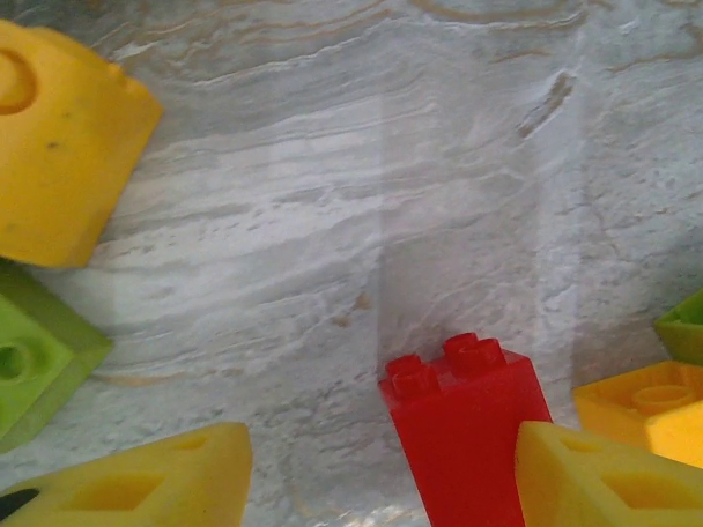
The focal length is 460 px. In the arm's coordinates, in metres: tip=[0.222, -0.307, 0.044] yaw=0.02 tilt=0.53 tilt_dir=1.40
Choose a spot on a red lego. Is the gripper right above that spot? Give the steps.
Red lego: pixel (468, 445)
Where the gripper would land: (370, 415)
Error right in the picture ≈ 0.019 m
Error up in the picture ≈ -0.001 m
Picture right, in the arm's axes = (cos(yaw), sin(yaw)) = (cos(0.02), sin(0.02)) = (1.000, 0.020)
Picture up, in the arm's axes = (-sin(yaw), cos(yaw)) = (-0.020, 1.000)
Move = error right × picture right + error up × picture up = 0.019 × (1.000, 0.020) + (-0.001) × (-0.020, 1.000) = (0.019, -0.001) m
Target = tip + move = (0.222, -0.307) + (0.019, -0.001) = (0.241, -0.308) m
Length of the move = √(0.019² + (-0.001)²) = 0.019 m
Lined up (within 0.02 m)? 0.019 < 0.02, so yes
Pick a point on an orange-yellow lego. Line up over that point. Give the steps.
Orange-yellow lego: pixel (58, 139)
Where the gripper would land: (370, 415)
Error right in the picture ≈ -0.067 m
Error up in the picture ≈ 0.063 m
Picture right, in the arm's axes = (cos(yaw), sin(yaw)) = (cos(0.02), sin(0.02)) = (1.000, 0.020)
Picture up, in the arm's axes = (-sin(yaw), cos(yaw)) = (-0.020, 1.000)
Move = error right × picture right + error up × picture up = -0.067 × (1.000, 0.020) + 0.063 × (-0.020, 1.000) = (-0.068, 0.062) m
Target = tip + move = (0.222, -0.307) + (-0.068, 0.062) = (0.154, -0.245) m
Length of the move = √((-0.068)² + 0.062²) = 0.092 m
Lined up before moving (within 0.02 m)? 0.092 ≥ 0.02, so no
